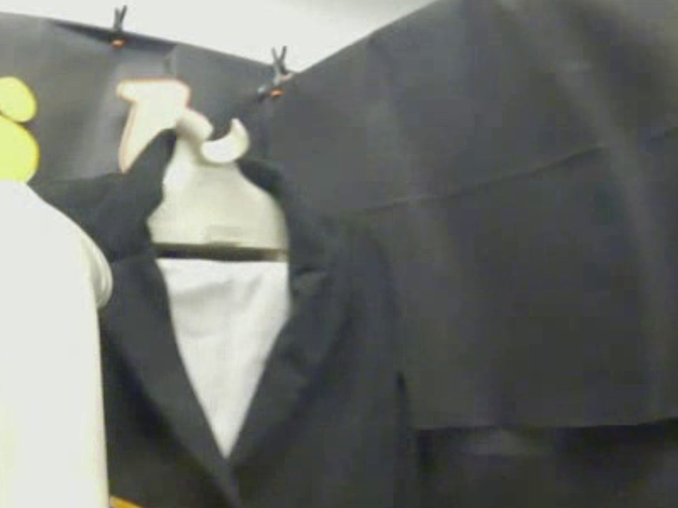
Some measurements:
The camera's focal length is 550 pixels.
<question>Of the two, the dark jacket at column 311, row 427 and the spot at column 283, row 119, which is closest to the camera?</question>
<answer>the dark jacket at column 311, row 427</answer>
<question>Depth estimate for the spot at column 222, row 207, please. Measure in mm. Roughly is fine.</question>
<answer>approx. 447 mm</answer>
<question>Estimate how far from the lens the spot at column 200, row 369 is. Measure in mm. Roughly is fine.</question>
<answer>approx. 375 mm</answer>
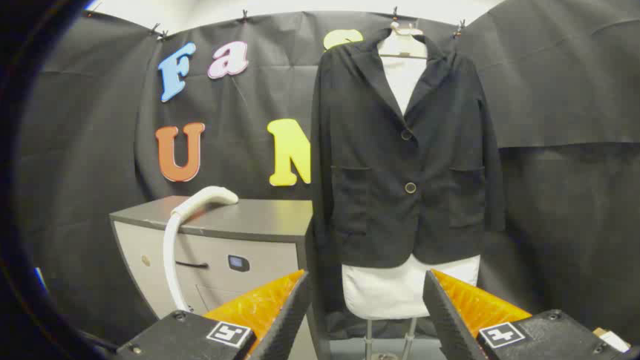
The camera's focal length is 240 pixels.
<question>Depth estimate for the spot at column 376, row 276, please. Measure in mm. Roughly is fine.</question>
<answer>approx. 465 mm</answer>
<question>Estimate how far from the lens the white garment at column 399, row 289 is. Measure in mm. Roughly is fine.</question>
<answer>approx. 457 mm</answer>
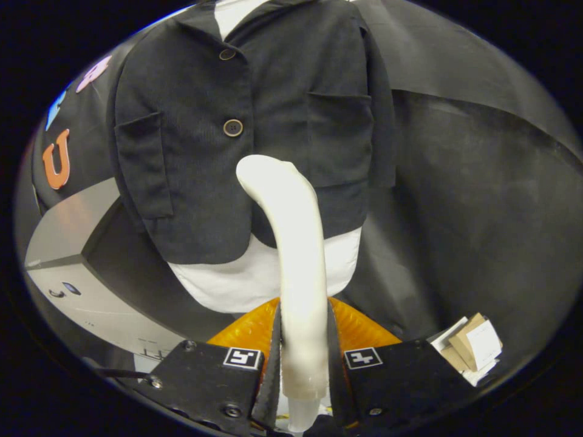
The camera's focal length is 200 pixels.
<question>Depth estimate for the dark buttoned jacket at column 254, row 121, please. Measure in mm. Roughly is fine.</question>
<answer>approx. 190 mm</answer>
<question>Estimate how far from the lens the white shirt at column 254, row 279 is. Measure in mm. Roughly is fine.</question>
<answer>approx. 300 mm</answer>
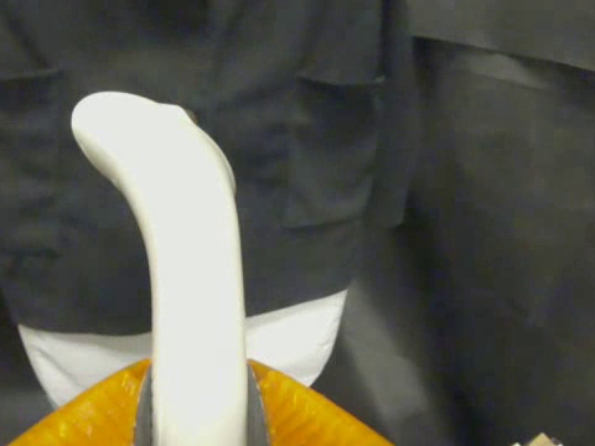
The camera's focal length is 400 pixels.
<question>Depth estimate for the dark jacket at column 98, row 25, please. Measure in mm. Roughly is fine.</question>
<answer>approx. 207 mm</answer>
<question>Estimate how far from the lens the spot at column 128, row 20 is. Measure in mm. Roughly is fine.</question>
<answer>approx. 215 mm</answer>
